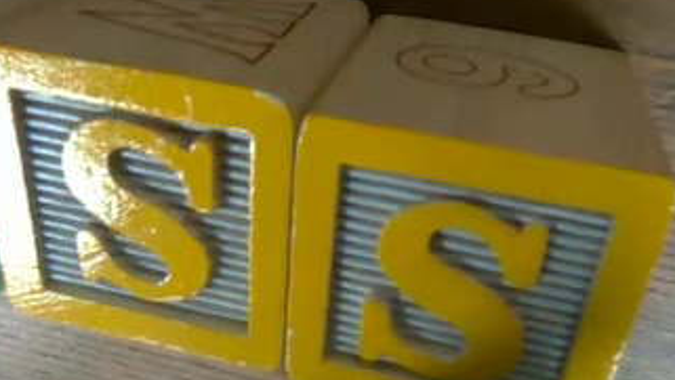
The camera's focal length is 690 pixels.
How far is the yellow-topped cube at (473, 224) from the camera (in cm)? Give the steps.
Physical size ≈ 3.0 cm
Edges: (298, 189), (657, 261)
Apparent size = √((657 − 298)² + (261 − 189)²) = 366 px
Distance = focal length × physical size ÷ apparent size = 690 × 3.0 ÷ 366 = 5.7 cm
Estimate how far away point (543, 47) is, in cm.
7.5
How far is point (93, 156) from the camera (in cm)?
6.0
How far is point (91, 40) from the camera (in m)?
0.060
